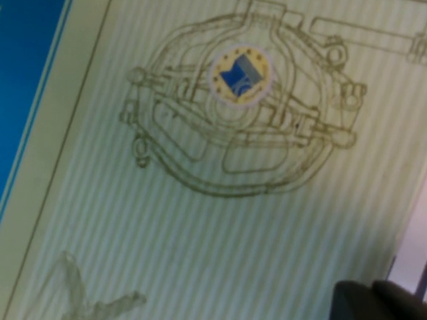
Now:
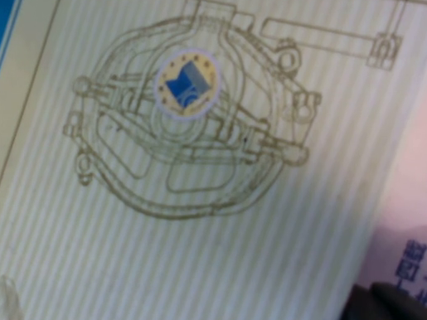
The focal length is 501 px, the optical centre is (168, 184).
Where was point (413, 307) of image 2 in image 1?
on the gripper
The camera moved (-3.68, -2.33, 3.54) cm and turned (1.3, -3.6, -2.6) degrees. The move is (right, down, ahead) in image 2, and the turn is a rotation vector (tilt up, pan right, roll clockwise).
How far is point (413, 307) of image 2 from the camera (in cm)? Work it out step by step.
Match in image 1: it moves with the camera, so can't triangulate
Depth by eye ≈ 9.9 cm
